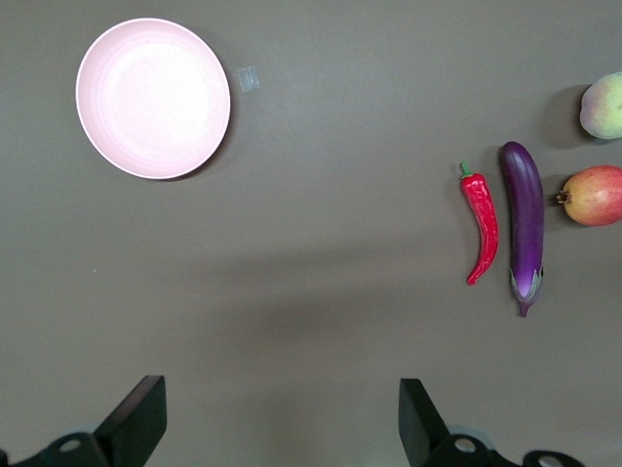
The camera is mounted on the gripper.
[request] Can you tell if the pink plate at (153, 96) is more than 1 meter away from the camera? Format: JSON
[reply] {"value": false}
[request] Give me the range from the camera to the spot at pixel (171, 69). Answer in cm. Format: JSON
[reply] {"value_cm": 51.2}
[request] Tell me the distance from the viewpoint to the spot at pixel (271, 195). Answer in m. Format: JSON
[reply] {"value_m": 0.553}
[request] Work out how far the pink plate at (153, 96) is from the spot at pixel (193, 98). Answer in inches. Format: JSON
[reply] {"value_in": 2.1}
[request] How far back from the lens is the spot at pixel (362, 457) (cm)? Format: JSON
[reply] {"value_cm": 63.0}
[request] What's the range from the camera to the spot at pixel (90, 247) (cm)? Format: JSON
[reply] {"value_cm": 56.5}
